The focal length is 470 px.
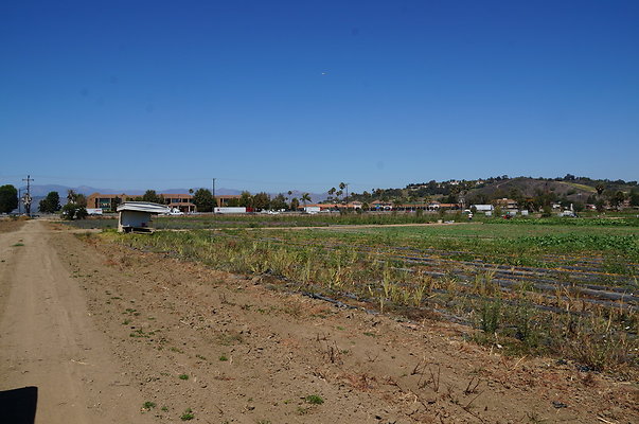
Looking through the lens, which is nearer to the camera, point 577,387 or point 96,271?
point 577,387

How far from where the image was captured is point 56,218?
7881cm

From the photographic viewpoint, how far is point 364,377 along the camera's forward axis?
5711mm

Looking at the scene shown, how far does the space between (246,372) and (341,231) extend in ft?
121

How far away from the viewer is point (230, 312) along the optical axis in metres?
9.23

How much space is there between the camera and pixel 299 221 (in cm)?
6469

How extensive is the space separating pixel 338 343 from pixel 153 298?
5333 millimetres

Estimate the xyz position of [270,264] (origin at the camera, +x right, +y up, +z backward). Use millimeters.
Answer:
(-1479, -1591, -14344)

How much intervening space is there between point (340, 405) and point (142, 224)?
95.6 feet

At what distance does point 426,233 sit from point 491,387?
114 ft

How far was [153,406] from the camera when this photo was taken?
16.1 ft

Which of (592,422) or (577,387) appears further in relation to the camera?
(577,387)

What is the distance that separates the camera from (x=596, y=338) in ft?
22.5

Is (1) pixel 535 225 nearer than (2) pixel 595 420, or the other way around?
(2) pixel 595 420

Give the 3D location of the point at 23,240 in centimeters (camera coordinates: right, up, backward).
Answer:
(-1903, -181, -3044)

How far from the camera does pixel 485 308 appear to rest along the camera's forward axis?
7.79 metres

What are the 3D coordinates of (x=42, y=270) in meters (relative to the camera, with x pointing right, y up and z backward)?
(-8.89, -1.89, -15.20)

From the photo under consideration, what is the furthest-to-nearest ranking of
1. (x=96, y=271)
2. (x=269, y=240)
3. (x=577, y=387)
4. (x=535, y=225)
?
(x=535, y=225), (x=269, y=240), (x=96, y=271), (x=577, y=387)

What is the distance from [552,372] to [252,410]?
3.71 metres

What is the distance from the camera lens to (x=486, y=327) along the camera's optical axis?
7.57 metres

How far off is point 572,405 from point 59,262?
17.8m

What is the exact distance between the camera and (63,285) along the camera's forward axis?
12.2m

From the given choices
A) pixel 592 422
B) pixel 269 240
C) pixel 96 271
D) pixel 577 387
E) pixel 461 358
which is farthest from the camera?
pixel 269 240
